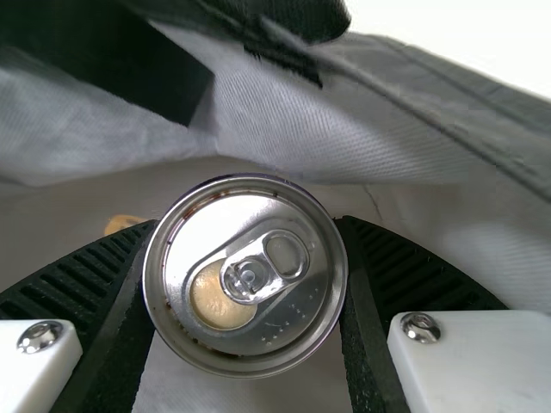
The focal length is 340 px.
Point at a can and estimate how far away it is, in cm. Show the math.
Location: (245, 264)
Opposite edges: (143, 275), (346, 275)
Size in pixels = 346 − 143 = 203 px
Actual size ≈ 5.5 cm
Depth = focal length × actual size ÷ size in pixels = 340 × 5.5 ÷ 203 = 9.2 cm
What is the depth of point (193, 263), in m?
0.09
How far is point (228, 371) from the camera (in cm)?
8.9
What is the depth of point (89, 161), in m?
0.14
